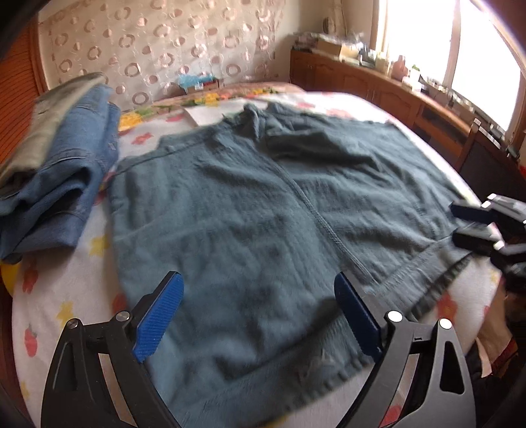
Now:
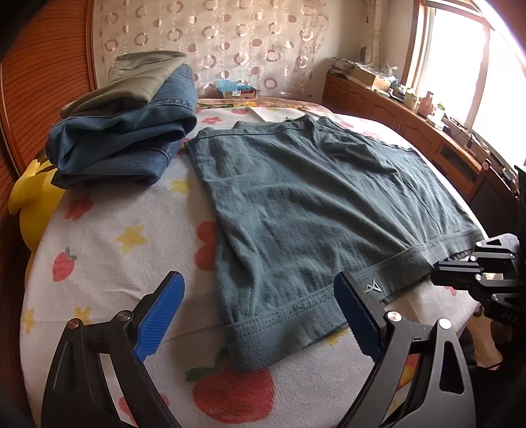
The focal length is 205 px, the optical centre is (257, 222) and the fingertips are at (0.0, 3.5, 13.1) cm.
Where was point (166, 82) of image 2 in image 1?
[60, 129]
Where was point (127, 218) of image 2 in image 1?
[61, 292]
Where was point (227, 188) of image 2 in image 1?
[130, 250]
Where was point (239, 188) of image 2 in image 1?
[146, 245]
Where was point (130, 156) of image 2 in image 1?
[44, 228]
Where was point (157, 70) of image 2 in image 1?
[48, 120]
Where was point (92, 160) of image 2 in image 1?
[18, 240]
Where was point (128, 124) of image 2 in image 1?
[27, 200]
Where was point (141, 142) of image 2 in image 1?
[47, 211]
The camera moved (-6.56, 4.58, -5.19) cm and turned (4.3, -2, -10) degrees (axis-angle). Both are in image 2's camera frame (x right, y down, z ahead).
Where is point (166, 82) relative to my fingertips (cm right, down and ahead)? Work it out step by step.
In image 1: (60, 129)
Lens distortion: too large to triangulate
Estimated depth ~ 17.7 cm
Right of the camera ~ -10.5 cm
Down from the camera ~ -16.1 cm
From the fingertips = (right, down, depth) - fingertips = (-10.5, -16.1, 17.7) - (0.0, 3.5, 13.1) = (-10.5, -19.6, 4.6) cm
Would the fingertips close on that exact spot? no
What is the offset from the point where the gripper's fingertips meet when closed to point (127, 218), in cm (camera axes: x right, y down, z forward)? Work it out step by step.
In image 1: (61, 292)
Lens distortion: too large to triangulate
Estimated depth ~ 16.9 cm
Right of the camera ~ -12.6 cm
Down from the camera ~ -0.4 cm
From the fingertips = (right, down, depth) - fingertips = (-12.6, -0.4, 16.9) - (0.0, 3.5, 13.1) = (-12.6, -3.9, 3.8) cm
Would the fingertips close on that exact spot? no
